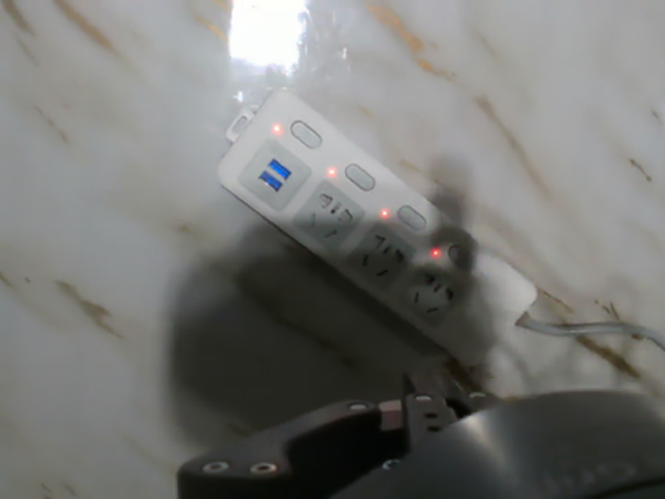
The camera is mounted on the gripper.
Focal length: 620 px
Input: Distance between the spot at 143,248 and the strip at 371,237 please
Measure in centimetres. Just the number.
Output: 15.0
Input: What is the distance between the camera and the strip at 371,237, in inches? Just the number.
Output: 15.4
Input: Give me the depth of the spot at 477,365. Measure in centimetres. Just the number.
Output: 44.9
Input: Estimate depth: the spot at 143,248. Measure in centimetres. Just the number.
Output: 41.0
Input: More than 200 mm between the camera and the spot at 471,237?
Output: yes
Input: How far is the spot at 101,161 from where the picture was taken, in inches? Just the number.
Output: 15.6
